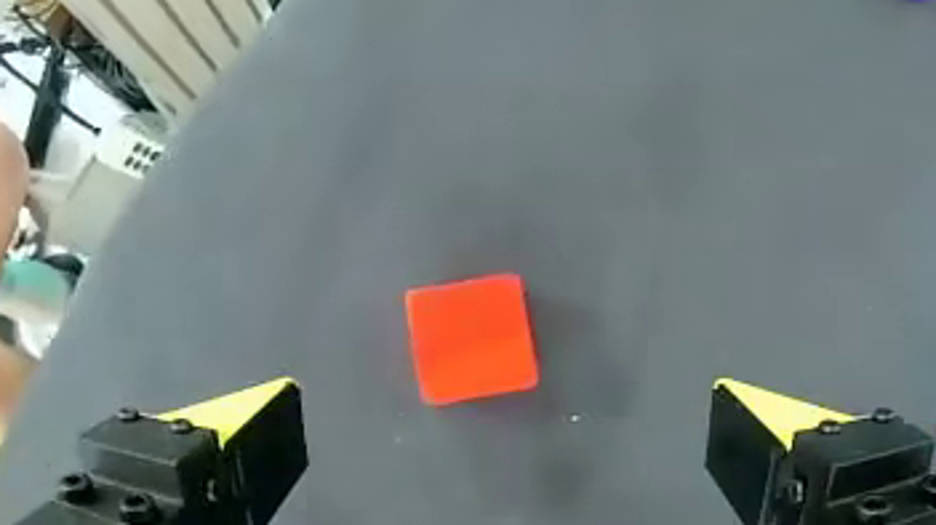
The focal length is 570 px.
Operator: Planning a pinch grasp on the red cube seen at (470, 337): how wide is it?
Robot: roughly 1.2 inches
